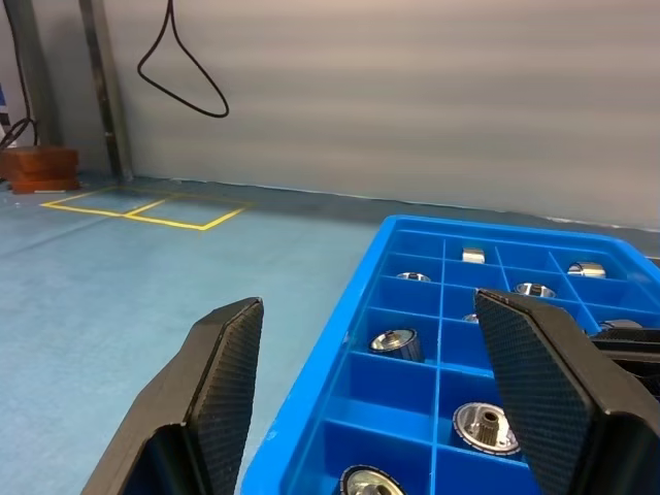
The surface at (594, 394) is how far from the camera?
1) 1.6 cm
2) 2.5 cm
3) 6.2 cm
4) 3.9 cm
3
The surface at (414, 419) is how far from the camera?
1) 10.5 cm
2) 23.1 cm
2
The surface at (629, 266) is how far from the camera?
1) 19.9 cm
2) 33.4 cm
2
The surface at (581, 303) is how far from the camera?
1) 6.1 cm
2) 13.4 cm
3) 29.3 cm
3
The surface at (540, 448) is how far from the camera?
1) 13.7 cm
2) 7.4 cm
2
The surface at (194, 441) is how far from the camera?
1) 6.2 cm
2) 13.5 cm
1
How far does the camera sit from the surface at (168, 223)?
1) 57.2 cm
2) 28.5 cm
1
From the surface at (414, 419), how far is the surface at (629, 266)?
1) 8.1 cm
2) 24.1 cm
3) 13.9 cm
2
